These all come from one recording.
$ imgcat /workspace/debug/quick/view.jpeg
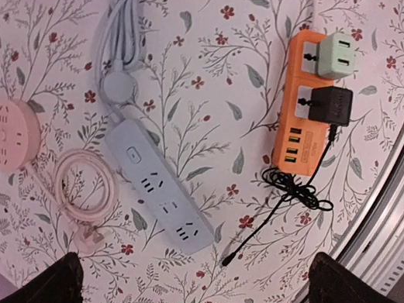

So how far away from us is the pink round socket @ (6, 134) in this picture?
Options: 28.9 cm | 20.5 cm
28.9 cm
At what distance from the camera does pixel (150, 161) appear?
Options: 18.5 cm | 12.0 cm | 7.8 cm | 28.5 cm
28.5 cm
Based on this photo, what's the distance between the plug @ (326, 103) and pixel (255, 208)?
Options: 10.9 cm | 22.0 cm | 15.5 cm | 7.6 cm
15.5 cm
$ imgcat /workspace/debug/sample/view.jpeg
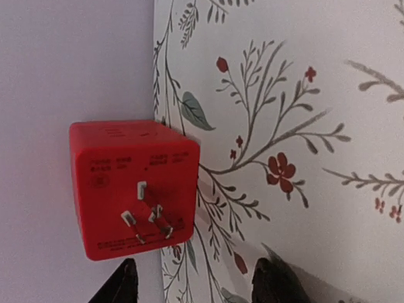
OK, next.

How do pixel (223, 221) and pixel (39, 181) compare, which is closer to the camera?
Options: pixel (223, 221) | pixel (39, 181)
pixel (223, 221)
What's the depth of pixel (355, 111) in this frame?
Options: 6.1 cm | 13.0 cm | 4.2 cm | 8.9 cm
6.1 cm
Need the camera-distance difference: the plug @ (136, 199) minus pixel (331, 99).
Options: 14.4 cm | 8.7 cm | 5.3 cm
5.3 cm
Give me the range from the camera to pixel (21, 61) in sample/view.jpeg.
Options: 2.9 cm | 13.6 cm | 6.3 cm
13.6 cm
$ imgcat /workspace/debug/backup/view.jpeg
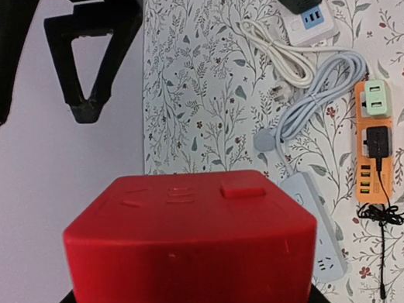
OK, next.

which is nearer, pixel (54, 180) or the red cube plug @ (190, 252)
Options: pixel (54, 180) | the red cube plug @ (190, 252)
the red cube plug @ (190, 252)
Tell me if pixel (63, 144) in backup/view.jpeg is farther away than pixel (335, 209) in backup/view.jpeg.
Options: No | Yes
Yes
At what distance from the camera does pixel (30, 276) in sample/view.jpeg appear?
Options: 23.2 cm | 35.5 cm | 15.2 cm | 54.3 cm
15.2 cm
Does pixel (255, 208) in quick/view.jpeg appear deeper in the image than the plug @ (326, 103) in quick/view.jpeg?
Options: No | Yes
Yes
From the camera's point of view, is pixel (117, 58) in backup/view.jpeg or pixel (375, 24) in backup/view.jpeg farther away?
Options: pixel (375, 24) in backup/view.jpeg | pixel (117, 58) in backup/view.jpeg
pixel (375, 24) in backup/view.jpeg
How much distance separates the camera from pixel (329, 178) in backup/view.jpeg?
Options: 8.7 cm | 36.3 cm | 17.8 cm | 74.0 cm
36.3 cm
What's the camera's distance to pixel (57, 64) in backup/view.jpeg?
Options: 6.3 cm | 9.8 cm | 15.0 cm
15.0 cm
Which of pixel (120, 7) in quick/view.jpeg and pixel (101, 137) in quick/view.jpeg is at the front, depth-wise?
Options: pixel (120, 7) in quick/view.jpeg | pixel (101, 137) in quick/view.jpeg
pixel (120, 7) in quick/view.jpeg
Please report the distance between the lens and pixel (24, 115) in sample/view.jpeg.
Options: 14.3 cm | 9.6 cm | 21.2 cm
14.3 cm
